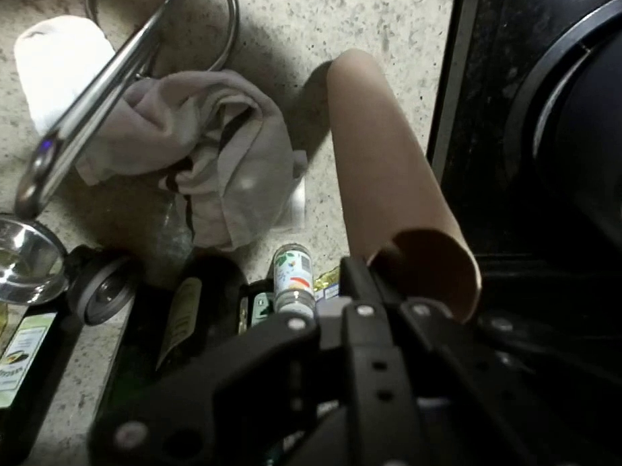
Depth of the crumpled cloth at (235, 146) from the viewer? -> ~18.1 in.
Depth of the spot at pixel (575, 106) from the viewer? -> ~16.9 in.
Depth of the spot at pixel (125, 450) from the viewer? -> ~3.2 in.
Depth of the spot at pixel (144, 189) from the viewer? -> ~20.7 in.
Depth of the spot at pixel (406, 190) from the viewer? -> ~7.2 in.
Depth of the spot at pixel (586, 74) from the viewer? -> ~16.6 in.
